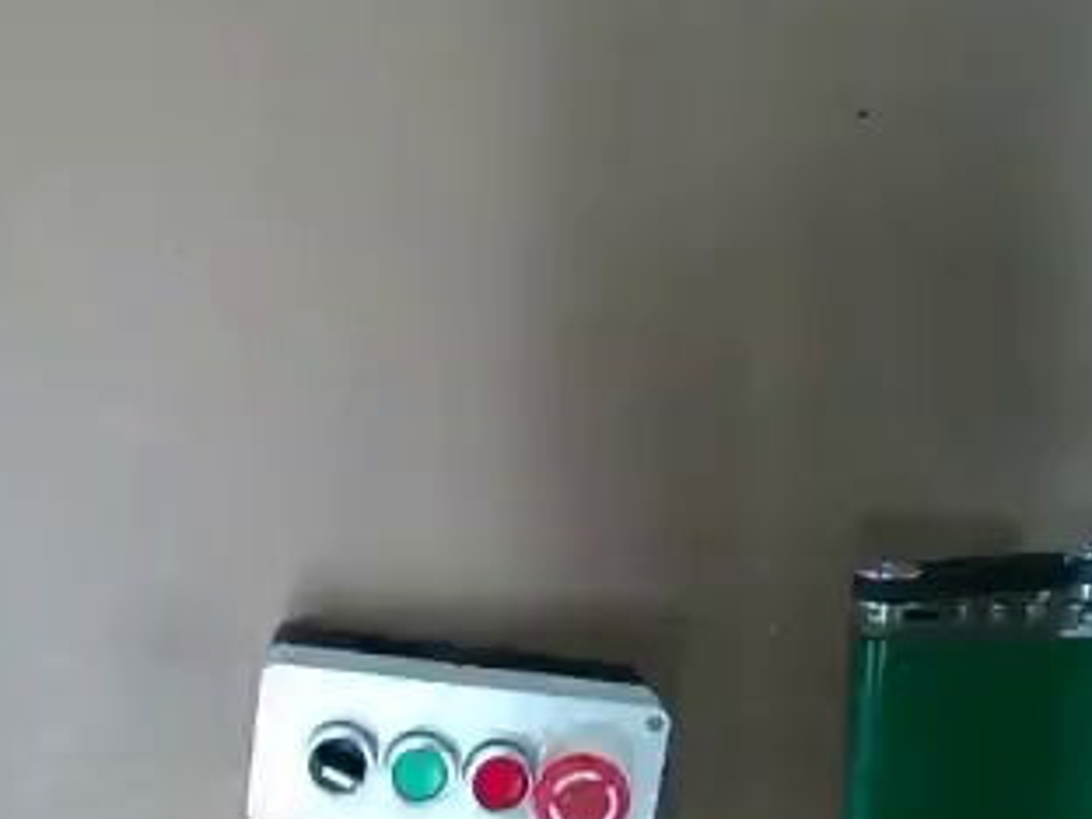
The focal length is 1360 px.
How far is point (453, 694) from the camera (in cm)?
56.0
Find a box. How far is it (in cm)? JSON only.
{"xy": [460, 754], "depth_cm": 55.9}
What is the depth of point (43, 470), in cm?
60.5
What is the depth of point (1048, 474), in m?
0.612
